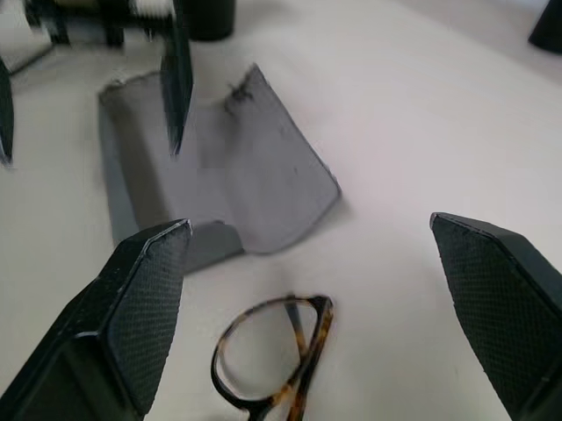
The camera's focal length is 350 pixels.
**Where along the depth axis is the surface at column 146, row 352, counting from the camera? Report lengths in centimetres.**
6.9

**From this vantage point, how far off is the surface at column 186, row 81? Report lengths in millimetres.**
192

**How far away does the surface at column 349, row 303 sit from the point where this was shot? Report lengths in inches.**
6.6

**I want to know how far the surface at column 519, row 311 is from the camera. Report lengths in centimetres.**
6.5

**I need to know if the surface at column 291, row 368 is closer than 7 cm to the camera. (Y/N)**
N

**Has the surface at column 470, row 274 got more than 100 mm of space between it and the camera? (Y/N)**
N

